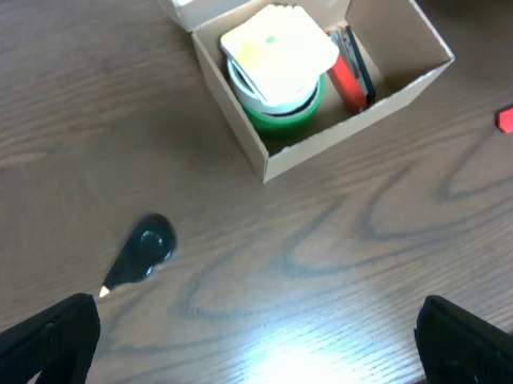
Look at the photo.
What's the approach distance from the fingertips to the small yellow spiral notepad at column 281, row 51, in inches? 10.2 inches
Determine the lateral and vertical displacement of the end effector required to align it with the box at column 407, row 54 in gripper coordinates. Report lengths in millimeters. right: 154 millimeters, up: 44 millimeters
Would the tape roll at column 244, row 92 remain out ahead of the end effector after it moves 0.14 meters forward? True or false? true
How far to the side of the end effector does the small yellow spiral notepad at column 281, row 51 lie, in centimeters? right: 2.4 centimeters
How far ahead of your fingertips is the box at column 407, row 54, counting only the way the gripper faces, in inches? 11.9 inches
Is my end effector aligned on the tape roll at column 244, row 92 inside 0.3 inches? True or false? false
